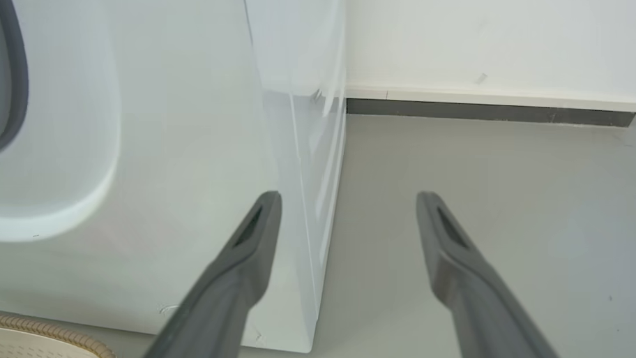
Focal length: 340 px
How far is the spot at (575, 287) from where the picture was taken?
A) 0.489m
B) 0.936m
A) 0.489m
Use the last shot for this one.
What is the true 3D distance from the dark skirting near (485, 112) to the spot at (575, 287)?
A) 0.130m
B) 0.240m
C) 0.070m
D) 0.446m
D) 0.446m
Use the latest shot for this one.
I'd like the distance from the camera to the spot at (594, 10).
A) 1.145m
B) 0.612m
B) 0.612m
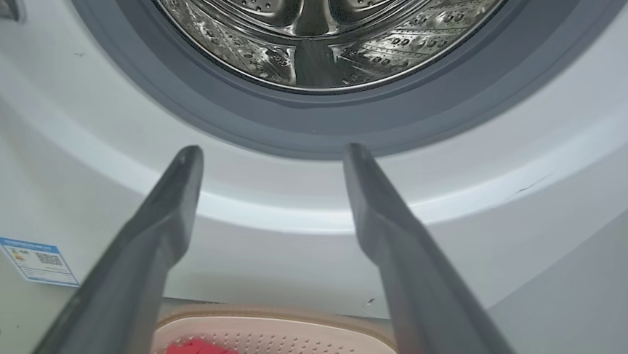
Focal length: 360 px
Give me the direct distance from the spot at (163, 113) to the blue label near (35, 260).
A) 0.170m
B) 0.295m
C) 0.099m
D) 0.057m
B) 0.295m
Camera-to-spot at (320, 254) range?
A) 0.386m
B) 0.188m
A) 0.386m
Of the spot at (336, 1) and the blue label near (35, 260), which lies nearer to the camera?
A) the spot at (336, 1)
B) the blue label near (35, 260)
B) the blue label near (35, 260)
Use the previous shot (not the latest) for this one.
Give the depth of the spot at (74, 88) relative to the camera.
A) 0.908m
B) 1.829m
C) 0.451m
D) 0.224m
D) 0.224m
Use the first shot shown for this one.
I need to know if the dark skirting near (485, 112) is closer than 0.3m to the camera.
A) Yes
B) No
B) No
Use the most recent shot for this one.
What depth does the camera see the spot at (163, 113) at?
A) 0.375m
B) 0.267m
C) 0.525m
B) 0.267m
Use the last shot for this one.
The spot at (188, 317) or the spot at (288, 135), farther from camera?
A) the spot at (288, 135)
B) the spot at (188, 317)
B) the spot at (188, 317)
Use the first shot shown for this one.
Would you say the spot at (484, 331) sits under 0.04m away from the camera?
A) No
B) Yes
A) No
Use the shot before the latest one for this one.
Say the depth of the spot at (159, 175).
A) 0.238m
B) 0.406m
A) 0.238m
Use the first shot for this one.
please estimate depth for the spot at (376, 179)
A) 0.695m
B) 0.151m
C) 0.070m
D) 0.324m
A) 0.695m
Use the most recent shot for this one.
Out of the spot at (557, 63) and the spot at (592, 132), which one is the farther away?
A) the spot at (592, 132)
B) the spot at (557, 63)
A) the spot at (592, 132)
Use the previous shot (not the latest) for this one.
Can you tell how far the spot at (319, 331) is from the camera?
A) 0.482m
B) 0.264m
A) 0.482m
